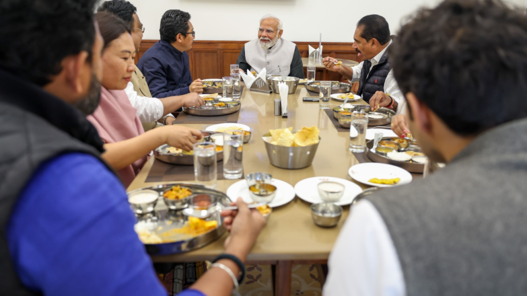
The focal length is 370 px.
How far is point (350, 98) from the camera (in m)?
2.914
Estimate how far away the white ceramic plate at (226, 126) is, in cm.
205.9
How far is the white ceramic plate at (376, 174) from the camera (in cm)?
147.1
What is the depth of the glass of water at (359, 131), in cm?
170.3
